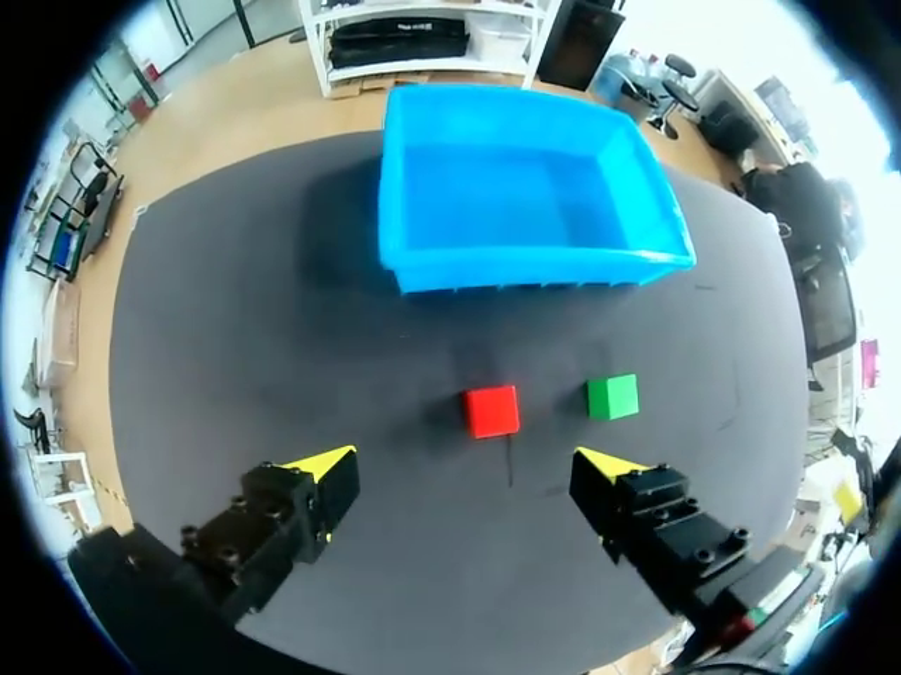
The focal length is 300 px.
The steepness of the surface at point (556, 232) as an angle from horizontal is 0°.
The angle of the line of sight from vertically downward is 11°.
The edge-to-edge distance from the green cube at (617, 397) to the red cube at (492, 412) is 6.5 centimeters.
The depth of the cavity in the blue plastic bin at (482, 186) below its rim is 6.8 centimeters.
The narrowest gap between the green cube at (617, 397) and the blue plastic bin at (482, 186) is 7.0 centimeters.
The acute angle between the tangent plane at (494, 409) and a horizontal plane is 2°.
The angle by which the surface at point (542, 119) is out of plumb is 4°.
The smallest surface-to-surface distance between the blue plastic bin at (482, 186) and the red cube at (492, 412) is 6.6 centimeters.
